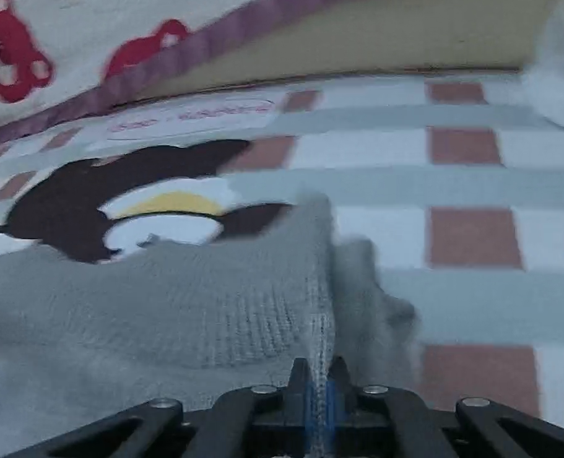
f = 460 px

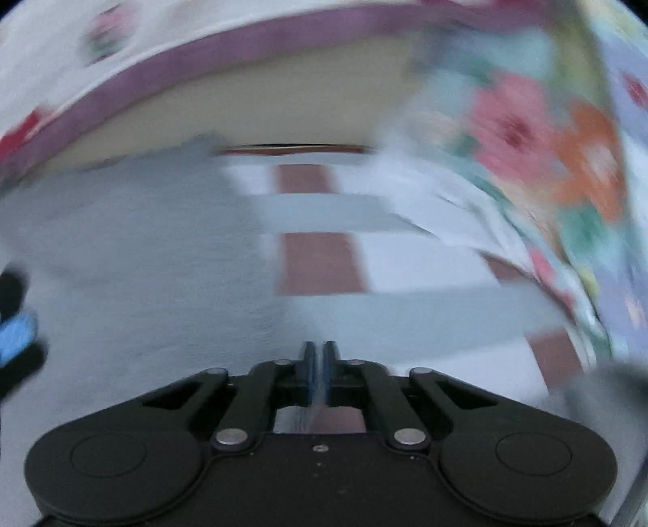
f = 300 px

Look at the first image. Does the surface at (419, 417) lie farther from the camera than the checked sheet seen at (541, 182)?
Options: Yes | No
No
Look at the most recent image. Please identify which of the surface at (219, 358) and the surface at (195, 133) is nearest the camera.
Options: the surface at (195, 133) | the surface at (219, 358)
the surface at (219, 358)
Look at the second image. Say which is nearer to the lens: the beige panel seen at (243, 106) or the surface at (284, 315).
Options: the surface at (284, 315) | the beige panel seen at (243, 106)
the surface at (284, 315)
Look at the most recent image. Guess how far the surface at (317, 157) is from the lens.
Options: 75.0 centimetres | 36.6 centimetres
36.6 centimetres
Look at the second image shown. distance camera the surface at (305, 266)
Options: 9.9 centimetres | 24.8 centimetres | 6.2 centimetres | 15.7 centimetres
24.8 centimetres
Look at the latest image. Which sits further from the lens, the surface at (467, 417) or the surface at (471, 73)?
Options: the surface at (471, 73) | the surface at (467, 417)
the surface at (471, 73)
